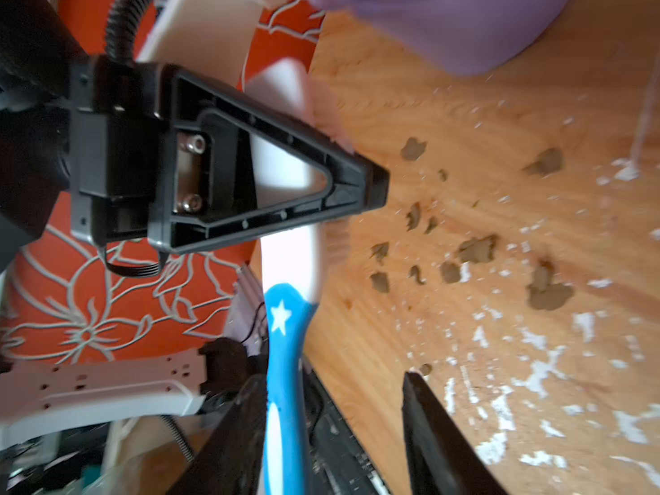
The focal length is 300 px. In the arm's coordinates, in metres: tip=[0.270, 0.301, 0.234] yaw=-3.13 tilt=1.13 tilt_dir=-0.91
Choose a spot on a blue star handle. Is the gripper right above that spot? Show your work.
Blue star handle: at (289, 310)
Spot straight below the gripper: (569, 360)
Error right in the picture ≈ -0.026 m
Error up in the picture ≈ 0.023 m
Picture right, in the arm's axes = (cos(yaw), sin(yaw)) = (cos(-3.13), sin(-3.13)) = (-1.000, -0.012)
Picture up, in the arm's axes = (-sin(yaw), cos(yaw)) = (0.012, -1.000)
Move = error right · picture right + error up · picture up = -0.026 · (-1.000, -0.012) + 0.023 · (0.012, -1.000) = (0.026, -0.023) m
Goal = tip + move = (0.270, 0.301) + (0.026, -0.023) = (0.296, 0.278) m
Length of the move = √(0.026² + (-0.023)²) = 0.035 m
Lined up (within 0.02 m)? 0.035 ≥ 0.02, so no
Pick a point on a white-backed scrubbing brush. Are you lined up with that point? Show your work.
White-backed scrubbing brush: at (298, 252)
Spot straight below the gripper: (569, 360)
Error right in the picture ≈ -0.018 m
Error up in the picture ≈ 0.044 m
Picture right, in the arm's axes = (cos(yaw), sin(yaw)) = (cos(-3.13), sin(-3.13)) = (-1.000, -0.012)
Picture up, in the arm's axes = (-sin(yaw), cos(yaw)) = (0.012, -1.000)
Move = error right · picture right + error up · picture up = -0.018 · (-1.000, -0.012) + 0.044 · (0.012, -1.000) = (0.019, -0.044) m
Goal = tip + move = (0.270, 0.301) + (0.019, -0.044) = (0.289, 0.257) m
Length of the move = √(0.019² + (-0.044)²) = 0.048 m
Lined up (within 0.02 m)? 0.048 ≥ 0.02, so no
